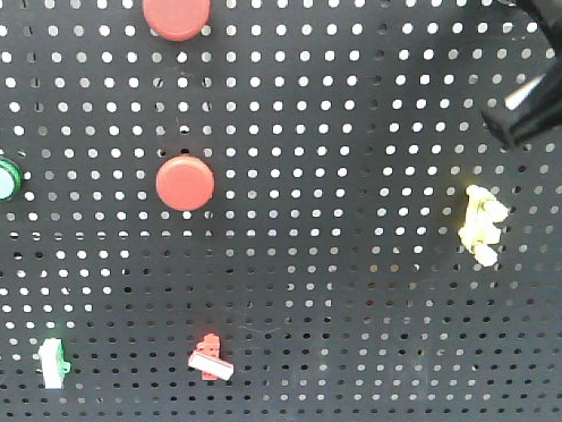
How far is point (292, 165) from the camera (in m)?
0.388
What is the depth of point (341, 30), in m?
0.353
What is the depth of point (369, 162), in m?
0.389
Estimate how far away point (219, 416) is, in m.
0.492
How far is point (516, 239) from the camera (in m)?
0.420
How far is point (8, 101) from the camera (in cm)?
36.8
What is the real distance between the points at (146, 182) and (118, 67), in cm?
7.9
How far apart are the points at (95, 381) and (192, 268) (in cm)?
13.6
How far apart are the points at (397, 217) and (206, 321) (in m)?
0.167
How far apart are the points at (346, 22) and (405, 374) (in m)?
0.289
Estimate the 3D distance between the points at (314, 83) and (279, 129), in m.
0.038
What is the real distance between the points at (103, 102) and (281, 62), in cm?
11.9
